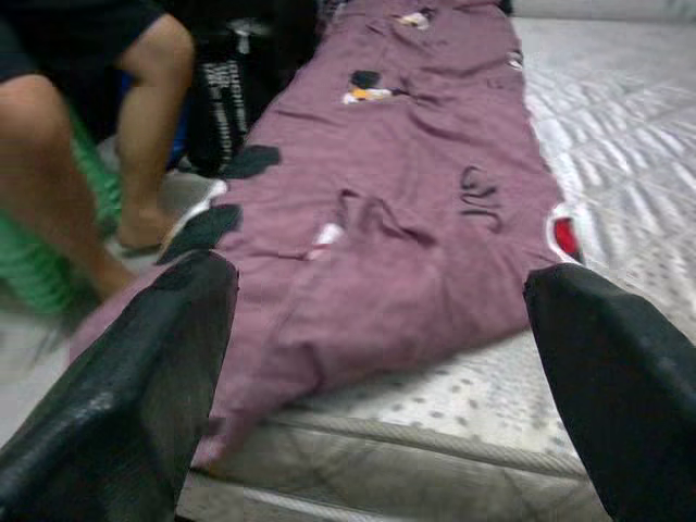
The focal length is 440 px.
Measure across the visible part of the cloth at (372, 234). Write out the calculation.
True size ≈ 29.6 cm
Edges: (242, 225), (549, 248)
Size in the image = √((549 − 242)² + (248 − 225)²) = 308 px
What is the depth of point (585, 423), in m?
0.078
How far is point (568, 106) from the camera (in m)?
0.750
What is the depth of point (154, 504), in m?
0.064
